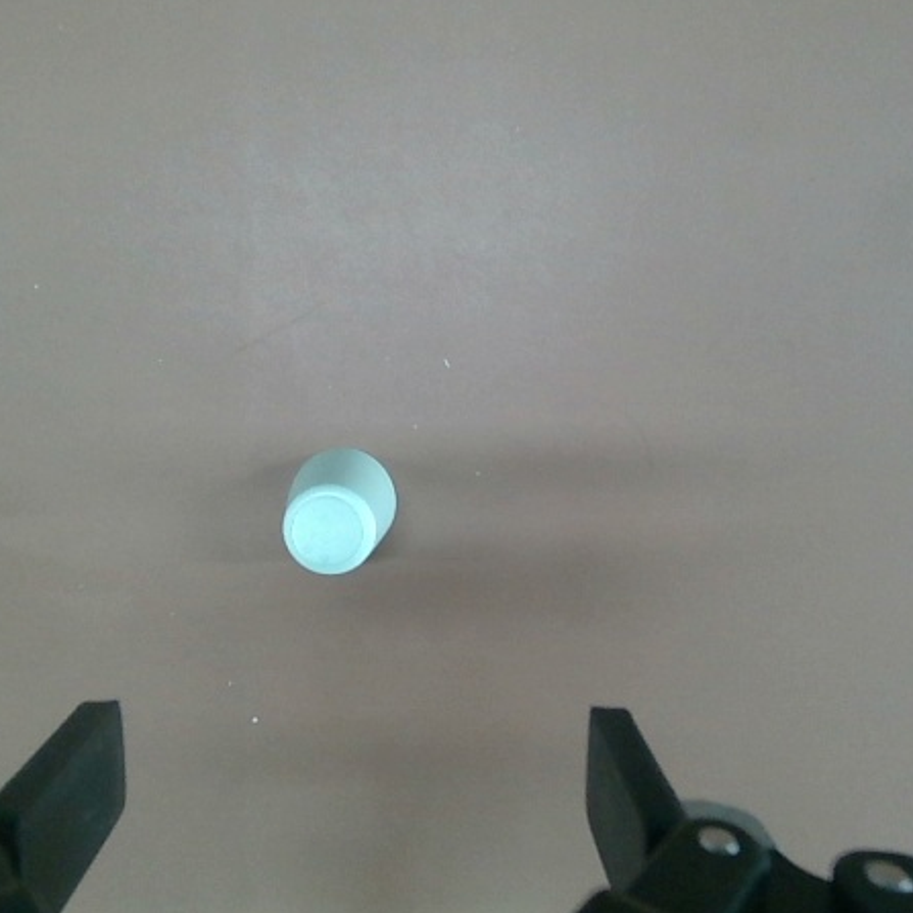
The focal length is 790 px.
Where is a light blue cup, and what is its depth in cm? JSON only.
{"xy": [340, 511], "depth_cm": 47.0}
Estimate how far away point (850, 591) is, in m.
0.57
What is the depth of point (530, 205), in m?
0.53
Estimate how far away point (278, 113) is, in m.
0.52
